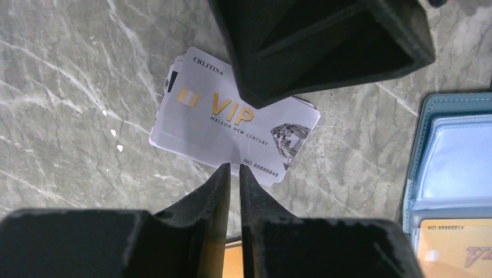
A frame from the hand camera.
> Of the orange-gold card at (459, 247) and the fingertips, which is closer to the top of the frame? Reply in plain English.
The fingertips are closer to the top edge than the orange-gold card at (459, 247).
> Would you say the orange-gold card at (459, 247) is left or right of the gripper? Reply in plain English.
To center on the orange-gold card at (459, 247), the arm must translate right.
